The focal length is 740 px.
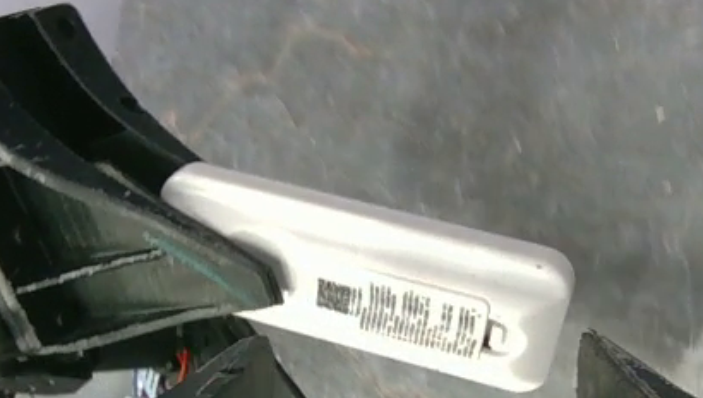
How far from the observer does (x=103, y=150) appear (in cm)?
26.0

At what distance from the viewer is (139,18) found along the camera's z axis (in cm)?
63.4

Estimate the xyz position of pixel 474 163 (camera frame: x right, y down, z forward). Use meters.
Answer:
(0.054, -0.015, 0.322)

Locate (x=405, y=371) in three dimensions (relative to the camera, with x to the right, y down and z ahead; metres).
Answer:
(0.026, 0.082, 0.346)

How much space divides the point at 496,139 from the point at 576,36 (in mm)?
54

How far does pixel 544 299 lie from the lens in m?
0.207

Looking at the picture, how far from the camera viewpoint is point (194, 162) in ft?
0.838

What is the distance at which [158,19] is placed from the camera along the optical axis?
1.971ft

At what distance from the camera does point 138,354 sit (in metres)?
0.489

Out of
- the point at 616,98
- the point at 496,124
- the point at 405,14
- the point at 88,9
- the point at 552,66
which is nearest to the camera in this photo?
the point at 616,98

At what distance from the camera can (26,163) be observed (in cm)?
22.2

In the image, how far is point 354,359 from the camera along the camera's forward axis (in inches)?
14.83

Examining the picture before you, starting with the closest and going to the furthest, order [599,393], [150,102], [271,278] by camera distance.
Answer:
[599,393] → [271,278] → [150,102]

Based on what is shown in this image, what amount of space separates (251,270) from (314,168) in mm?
196

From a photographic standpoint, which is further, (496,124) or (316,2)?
(316,2)

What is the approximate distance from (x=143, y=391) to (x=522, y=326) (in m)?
0.430

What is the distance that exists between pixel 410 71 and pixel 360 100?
39mm

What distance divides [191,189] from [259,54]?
0.832 ft

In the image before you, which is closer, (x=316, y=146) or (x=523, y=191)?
(x=523, y=191)

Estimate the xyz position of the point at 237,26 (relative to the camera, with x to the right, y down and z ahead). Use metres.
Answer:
(-0.072, -0.110, 0.501)

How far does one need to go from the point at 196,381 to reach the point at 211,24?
444mm

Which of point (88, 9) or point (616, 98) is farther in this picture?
point (88, 9)

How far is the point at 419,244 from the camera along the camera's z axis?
0.215m
